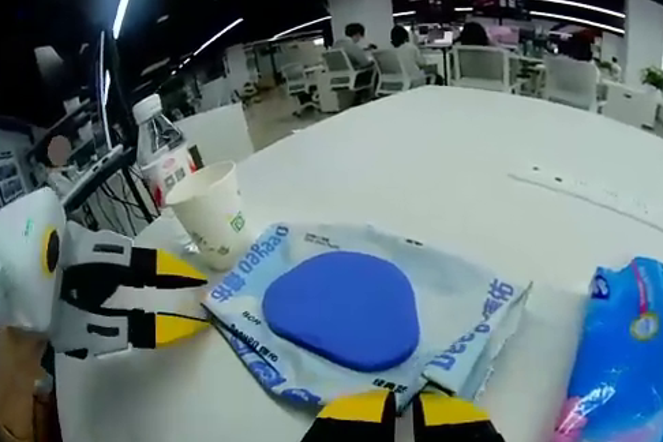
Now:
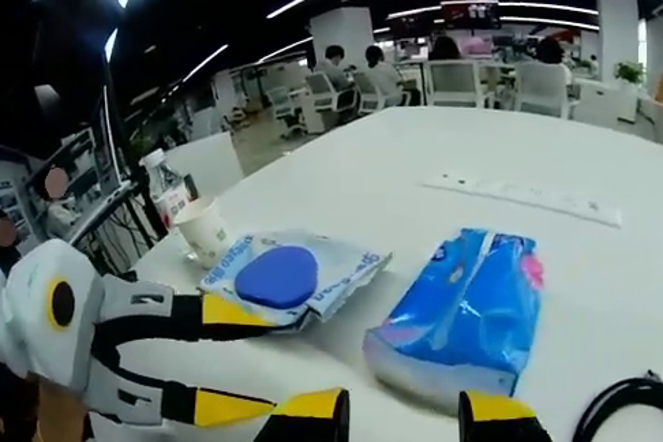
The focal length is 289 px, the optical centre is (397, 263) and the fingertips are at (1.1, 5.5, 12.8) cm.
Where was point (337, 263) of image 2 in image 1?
[448, 289]
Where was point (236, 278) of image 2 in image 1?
[265, 297]
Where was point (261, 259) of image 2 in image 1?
[308, 267]
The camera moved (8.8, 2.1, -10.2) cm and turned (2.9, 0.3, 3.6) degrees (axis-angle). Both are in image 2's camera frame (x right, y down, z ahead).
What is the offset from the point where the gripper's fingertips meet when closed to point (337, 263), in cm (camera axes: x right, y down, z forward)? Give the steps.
Same point in image 1: (448, 289)
Lens distortion: small
Corrected for the turn = (448, 289) rotated by (-2.9, -0.3, -3.6) degrees = (449, 301)
Parallax in x = 449 - 337 = 112 px
Pixels from centre = 449 - 397 = 52 px
Depth = (focal length · move right - pixels from centre · move ahead) / parallax = (289 · 8.8 - 52 · (-10.2)) / 112 = (2543.2 - (-530.4)) / 112 = 3073.6 / 112 = 27.4 cm
Right of the camera = (x - centre x) · depth / focal length = (337 - 397) · 27.4 / 289 = -5.7 cm
Down from the camera = (y - centre y) · depth / focal length = (263 - 263) · 27.4 / 289 = 0.0 cm
Offset = (right, down, depth) - fingertips = (-5.7, 0.0, 27.4) - (1.1, 5.5, 12.8) = (-6.8, -5.5, 14.6) cm
Is that point where the fingertips would close? no
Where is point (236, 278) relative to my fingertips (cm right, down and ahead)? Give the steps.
Same point in image 1: (265, 297)
Lens distortion: significant, but it mostly cancels in the depth
Corrected for the turn = (265, 297) rotated by (-2.9, -0.3, -3.6) degrees = (265, 320)
Parallax in y = 320 - 278 = 42 px
Pixels from centre = 320 - 263 = 57 px
Depth = (focal length · move down - pixels from centre · move ahead) / parallax = (289 · 2.1 - 57 · (-10.2)) / 42 = (606.9 - (-581.4)) / 42 = 1188.3 / 42 = 28.3 cm
Right of the camera ≈ -17.7 cm
Down from the camera ≈ 1.7 cm
Offset = (right, down, depth) - fingertips = (-17.7, 1.7, 28.3) - (1.1, 5.5, 12.8) = (-18.8, -3.8, 15.5) cm
Is that point where the fingertips would close? no
